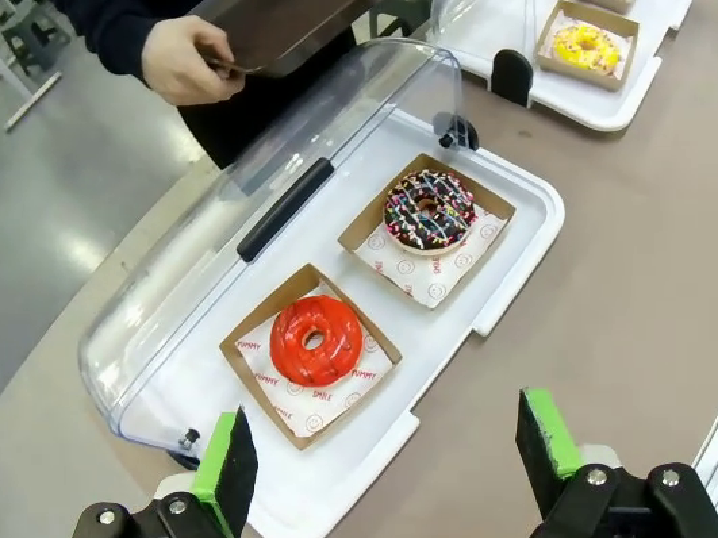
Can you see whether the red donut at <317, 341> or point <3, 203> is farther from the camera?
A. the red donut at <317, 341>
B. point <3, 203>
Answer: B.
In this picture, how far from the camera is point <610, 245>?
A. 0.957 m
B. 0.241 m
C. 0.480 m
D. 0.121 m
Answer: C.
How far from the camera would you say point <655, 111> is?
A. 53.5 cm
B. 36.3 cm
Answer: A.
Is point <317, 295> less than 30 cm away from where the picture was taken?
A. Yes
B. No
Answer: B.
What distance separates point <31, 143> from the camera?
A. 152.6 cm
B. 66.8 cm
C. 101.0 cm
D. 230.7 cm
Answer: D.
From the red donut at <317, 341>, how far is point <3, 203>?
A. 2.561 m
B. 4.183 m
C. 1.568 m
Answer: A.
